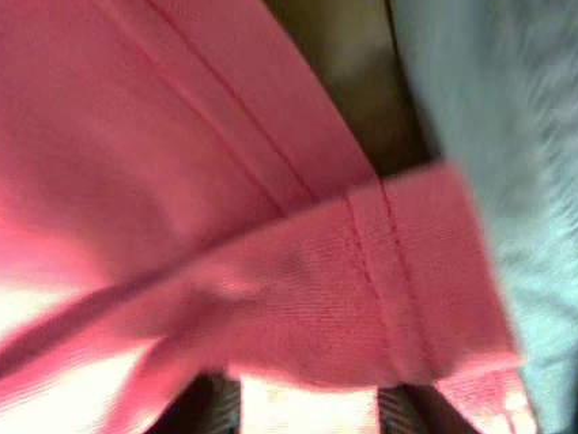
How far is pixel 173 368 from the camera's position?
9.2cm

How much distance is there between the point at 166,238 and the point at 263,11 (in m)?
0.045

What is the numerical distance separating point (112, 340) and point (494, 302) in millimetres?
76

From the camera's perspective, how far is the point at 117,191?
0.266ft

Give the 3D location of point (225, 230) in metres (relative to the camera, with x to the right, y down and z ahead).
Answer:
(-0.012, 0.003, 0.085)

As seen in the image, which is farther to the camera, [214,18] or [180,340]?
[180,340]

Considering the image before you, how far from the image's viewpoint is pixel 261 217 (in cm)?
8.4

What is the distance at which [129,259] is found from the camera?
0.288 feet

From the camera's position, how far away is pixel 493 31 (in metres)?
0.064

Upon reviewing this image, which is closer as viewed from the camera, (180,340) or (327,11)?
(327,11)

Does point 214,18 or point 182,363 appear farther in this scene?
point 182,363

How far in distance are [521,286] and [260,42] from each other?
76 millimetres

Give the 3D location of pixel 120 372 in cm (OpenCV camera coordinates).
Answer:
(-3.6, 3.4, 9.6)

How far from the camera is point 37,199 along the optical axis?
0.262ft

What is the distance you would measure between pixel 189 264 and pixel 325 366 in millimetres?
33

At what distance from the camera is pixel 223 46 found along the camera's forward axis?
6.9cm

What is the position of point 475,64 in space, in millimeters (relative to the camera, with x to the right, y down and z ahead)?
(29, -24, 68)

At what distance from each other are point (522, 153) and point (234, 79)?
0.050 metres

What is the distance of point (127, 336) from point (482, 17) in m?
0.087

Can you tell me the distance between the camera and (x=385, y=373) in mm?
81

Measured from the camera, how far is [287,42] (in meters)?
0.069
